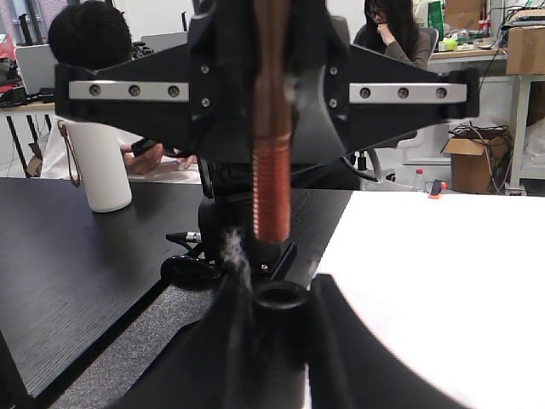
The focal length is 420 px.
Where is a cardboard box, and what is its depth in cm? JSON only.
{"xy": [526, 40], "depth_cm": 209.8}
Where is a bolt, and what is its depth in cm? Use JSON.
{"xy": [133, 89], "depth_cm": 14.6}
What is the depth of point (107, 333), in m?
0.456
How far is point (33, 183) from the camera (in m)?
1.027
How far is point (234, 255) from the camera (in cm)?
51.1
